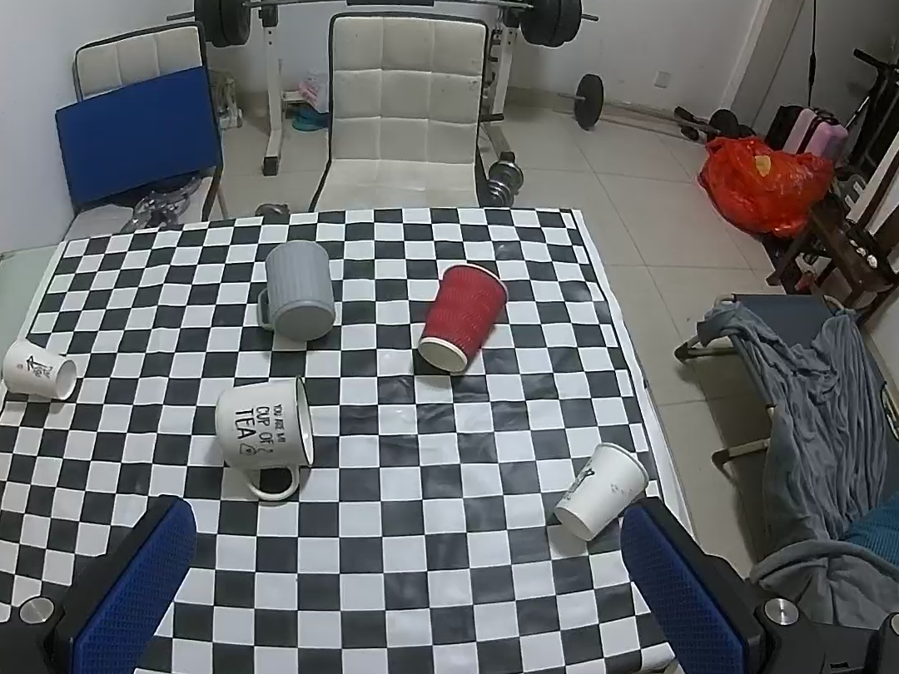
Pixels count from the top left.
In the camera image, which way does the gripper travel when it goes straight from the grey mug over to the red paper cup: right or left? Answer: Right
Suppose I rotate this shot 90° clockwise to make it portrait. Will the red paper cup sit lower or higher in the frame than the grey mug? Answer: Lower
